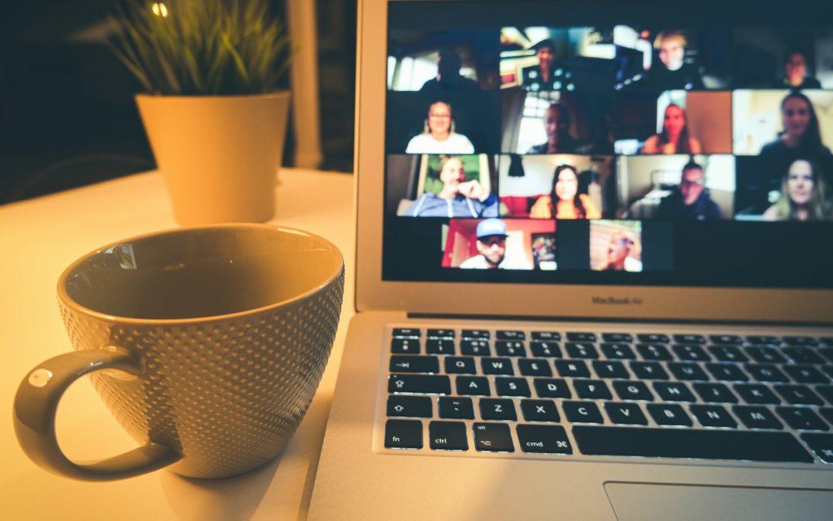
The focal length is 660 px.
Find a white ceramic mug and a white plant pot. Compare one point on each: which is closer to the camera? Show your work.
White ceramic mug: pixel (191, 346), depth: about 20.9 cm
White plant pot: pixel (217, 153), depth: about 45.3 cm
Compare the depths: 20.9 < 45.3
Answer: white ceramic mug
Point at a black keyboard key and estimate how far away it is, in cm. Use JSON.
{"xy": [689, 444], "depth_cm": 26.0}
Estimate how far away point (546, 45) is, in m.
0.354
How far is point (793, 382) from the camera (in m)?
0.297
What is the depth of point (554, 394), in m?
0.283
